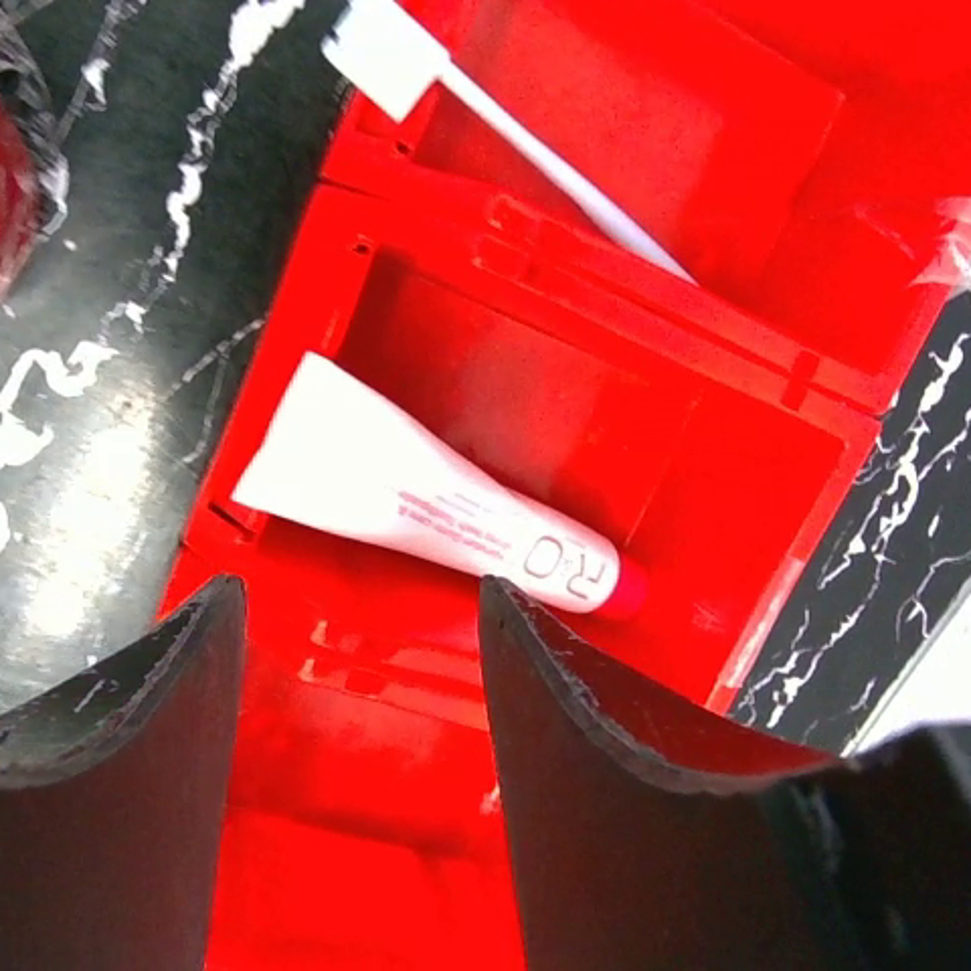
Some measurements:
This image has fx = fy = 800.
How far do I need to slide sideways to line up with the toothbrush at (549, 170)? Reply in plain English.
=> In the left-right direction, the toothbrush at (549, 170) is displaced from the claw by 5.6 cm right.
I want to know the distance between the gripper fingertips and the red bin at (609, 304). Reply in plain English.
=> The gap from the gripper tips to the red bin at (609, 304) is around 11.4 cm.
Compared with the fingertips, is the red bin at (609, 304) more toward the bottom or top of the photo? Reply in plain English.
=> The red bin at (609, 304) is closer to the top edge than the fingertips.
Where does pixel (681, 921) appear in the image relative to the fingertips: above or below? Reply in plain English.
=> Pixel (681, 921) appears below the fingertips in the image.
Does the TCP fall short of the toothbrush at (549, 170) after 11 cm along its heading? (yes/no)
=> yes
